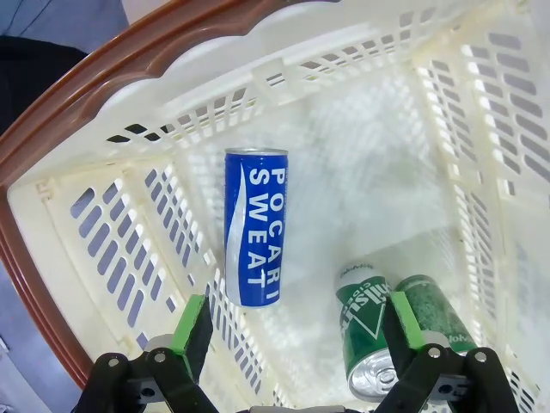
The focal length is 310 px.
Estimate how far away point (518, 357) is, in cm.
17.5
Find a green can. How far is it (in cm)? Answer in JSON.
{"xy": [443, 320], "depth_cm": 20.1}
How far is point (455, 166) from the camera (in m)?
0.23
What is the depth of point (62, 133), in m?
0.08
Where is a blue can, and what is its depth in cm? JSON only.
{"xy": [256, 172], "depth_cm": 23.0}
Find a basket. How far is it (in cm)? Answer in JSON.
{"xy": [404, 107], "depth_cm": 24.7}
